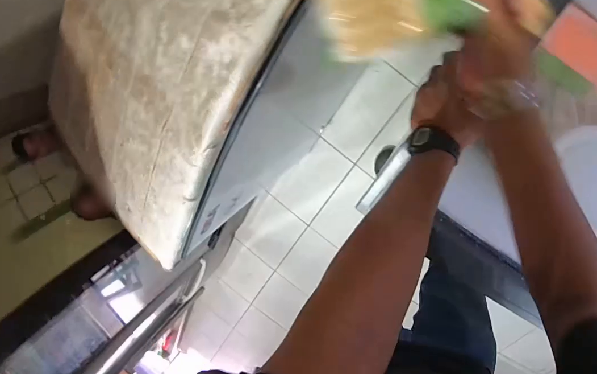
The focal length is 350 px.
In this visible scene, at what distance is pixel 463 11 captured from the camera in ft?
0.806

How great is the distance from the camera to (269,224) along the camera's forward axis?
5.398 feet

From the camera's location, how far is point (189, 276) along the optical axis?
1.561 metres

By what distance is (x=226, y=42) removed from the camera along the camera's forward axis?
0.458 m

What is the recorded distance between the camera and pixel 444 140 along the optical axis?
40.6 centimetres

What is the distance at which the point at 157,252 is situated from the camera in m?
0.758

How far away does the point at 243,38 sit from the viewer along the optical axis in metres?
0.444

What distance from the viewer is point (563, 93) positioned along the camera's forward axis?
67.2 cm
